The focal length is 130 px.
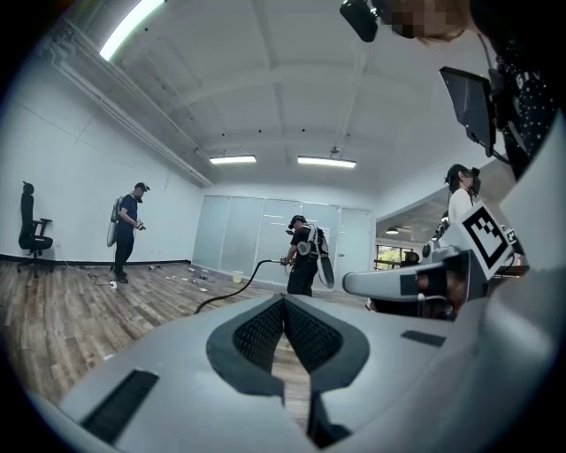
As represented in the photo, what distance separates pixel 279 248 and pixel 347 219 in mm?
2135

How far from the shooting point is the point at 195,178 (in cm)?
375.8

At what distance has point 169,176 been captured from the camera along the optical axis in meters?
3.04

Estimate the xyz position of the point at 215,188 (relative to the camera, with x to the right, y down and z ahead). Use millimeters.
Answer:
(-2410, -1357, 4363)

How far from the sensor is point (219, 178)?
439.4 cm

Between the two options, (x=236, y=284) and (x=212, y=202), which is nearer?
(x=236, y=284)

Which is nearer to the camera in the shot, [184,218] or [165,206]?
[165,206]

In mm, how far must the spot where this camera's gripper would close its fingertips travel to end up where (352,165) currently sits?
3175

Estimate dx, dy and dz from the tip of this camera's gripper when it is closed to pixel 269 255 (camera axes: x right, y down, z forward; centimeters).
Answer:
(-40.3, 75.9, 364.3)

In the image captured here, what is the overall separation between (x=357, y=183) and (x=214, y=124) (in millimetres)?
4470

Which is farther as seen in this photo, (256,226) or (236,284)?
(256,226)

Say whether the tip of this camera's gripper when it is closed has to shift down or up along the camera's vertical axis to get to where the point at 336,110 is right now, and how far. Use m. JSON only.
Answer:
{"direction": "up", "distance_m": 2.542}

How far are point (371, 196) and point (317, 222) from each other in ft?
6.35

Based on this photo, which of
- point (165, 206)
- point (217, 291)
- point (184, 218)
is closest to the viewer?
point (217, 291)

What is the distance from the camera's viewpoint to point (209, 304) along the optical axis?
5.873 ft

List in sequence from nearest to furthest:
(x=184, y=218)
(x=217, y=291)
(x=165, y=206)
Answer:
(x=217, y=291), (x=165, y=206), (x=184, y=218)

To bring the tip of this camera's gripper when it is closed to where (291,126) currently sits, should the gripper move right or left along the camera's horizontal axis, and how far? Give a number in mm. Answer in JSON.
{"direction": "right", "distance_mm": 197}

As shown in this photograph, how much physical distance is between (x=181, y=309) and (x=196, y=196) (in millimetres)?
3981

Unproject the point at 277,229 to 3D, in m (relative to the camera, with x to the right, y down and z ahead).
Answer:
(-0.169, 0.078, 3.833)

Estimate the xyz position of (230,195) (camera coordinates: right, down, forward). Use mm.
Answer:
(-1752, -1031, 4207)

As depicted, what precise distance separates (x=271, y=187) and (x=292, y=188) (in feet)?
2.19

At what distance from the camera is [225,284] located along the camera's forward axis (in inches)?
114.56

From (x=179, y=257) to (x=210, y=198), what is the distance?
7.532ft

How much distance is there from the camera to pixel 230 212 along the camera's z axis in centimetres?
413.2

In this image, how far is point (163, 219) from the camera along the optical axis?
303.4 centimetres

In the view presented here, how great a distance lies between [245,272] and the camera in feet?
12.38

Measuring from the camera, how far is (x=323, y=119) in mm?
2480
